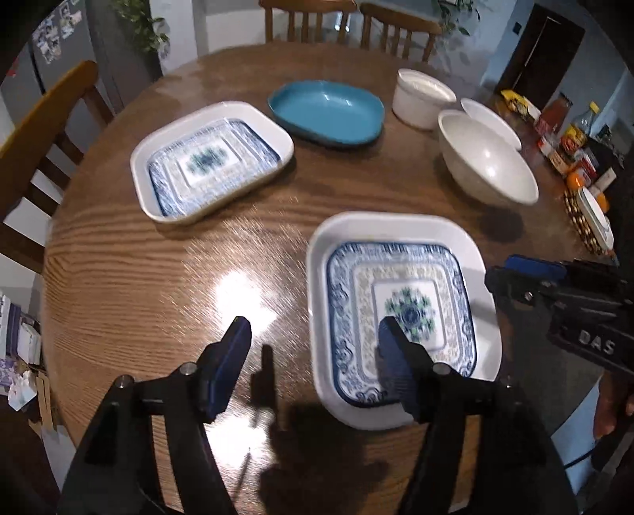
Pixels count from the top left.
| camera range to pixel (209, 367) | 8 cm |
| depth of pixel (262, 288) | 16 cm |
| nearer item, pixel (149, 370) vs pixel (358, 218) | pixel (149, 370) |
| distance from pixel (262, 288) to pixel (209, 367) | 9 cm |
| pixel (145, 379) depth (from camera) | 12 cm |
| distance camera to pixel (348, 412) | 13 cm |
